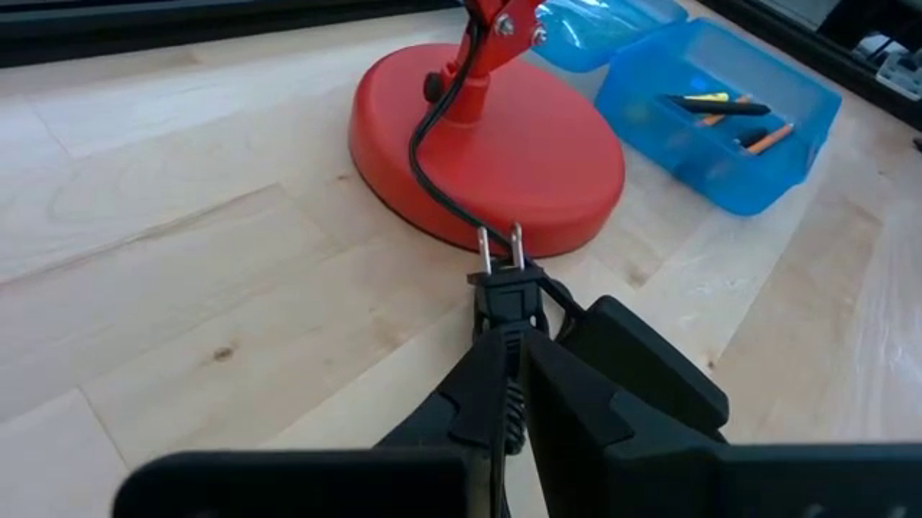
From the gripper's perspective, how far above or below its aim is the orange pencil seen at [785, 130]? [centimeters] Roughly is fine. Count down as positive.
Answer:
-3
What's the range from the camera to the orange pencil seen at [785, 130]? [centimeters] Roughly is fine.
Answer:
37
Must the end effector translate rightward to align with the orange pencil seen at [785, 130]? Yes or no?
Answer:
yes
